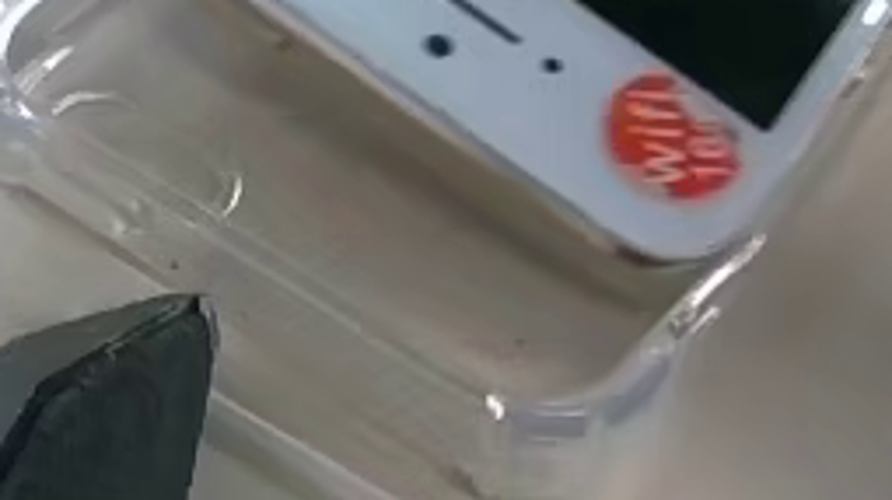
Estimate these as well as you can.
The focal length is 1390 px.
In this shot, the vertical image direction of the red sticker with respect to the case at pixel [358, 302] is up.
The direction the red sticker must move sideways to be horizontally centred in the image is left.
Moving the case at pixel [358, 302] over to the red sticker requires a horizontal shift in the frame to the right.
